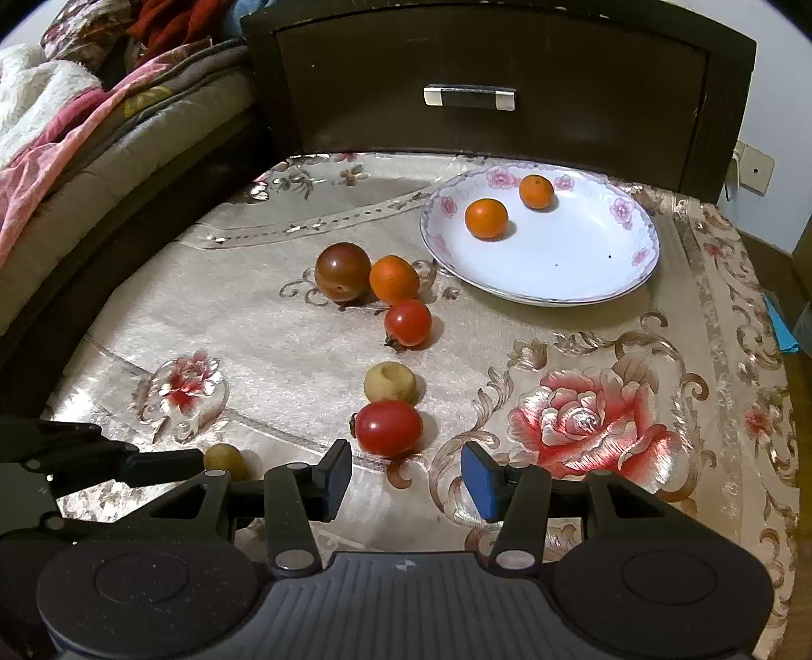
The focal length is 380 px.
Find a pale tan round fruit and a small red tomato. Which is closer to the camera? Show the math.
Pale tan round fruit: pixel (390, 382), depth: about 20.1 cm
Small red tomato: pixel (407, 323), depth: about 22.5 cm
Depths: 20.1 < 22.5
Closer to the camera: pale tan round fruit
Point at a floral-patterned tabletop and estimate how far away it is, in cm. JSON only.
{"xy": [584, 351], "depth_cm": 21.6}
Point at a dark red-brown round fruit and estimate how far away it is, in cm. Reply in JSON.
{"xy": [343, 272], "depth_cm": 24.6}
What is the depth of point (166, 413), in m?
0.227
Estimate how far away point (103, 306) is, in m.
0.278
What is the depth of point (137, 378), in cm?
24.6
